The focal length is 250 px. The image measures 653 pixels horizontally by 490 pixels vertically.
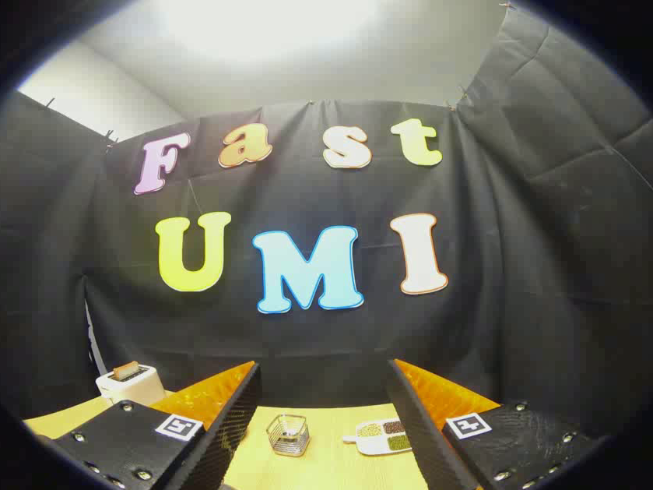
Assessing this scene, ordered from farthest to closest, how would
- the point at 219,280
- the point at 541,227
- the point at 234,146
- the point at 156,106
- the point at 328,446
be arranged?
the point at 156,106, the point at 234,146, the point at 219,280, the point at 541,227, the point at 328,446

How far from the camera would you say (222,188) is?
88.8cm

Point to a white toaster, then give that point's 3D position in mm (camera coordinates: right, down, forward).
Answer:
[130,382], at (-527, 404, 424)

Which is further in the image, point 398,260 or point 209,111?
point 209,111

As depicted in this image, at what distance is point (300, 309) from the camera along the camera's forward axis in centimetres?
77.7

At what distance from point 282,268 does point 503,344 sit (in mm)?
789

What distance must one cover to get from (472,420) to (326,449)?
22.80 inches

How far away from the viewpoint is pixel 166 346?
2.452ft

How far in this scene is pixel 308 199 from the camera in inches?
34.08

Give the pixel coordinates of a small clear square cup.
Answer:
[288, 434]

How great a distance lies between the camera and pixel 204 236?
2.763ft

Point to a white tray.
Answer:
(382, 437)

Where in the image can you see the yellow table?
(326, 481)

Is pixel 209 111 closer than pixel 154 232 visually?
No

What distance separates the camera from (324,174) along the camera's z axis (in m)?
0.889

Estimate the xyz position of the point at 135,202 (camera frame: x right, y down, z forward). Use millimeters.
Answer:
(-846, -241, 894)

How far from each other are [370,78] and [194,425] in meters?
2.291

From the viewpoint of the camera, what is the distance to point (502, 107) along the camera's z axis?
63.3cm

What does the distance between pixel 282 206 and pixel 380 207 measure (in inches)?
13.28

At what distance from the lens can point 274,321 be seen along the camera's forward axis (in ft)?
2.525

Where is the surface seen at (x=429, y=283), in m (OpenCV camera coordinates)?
(0.333, 0.137, 0.772)
